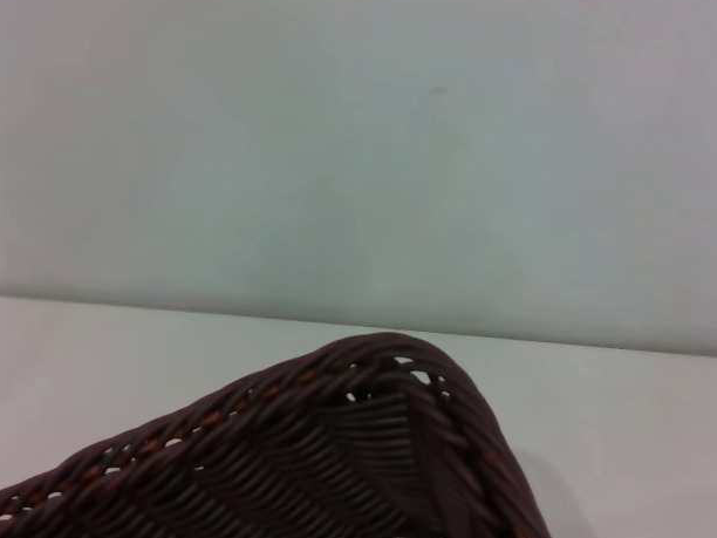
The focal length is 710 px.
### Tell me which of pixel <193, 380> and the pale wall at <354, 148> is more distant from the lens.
pixel <193, 380>

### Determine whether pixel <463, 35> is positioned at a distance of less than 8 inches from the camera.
No

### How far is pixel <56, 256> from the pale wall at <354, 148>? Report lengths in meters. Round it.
0.25

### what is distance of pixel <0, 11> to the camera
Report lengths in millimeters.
372

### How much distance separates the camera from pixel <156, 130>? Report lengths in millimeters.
411

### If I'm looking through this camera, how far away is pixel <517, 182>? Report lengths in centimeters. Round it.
40

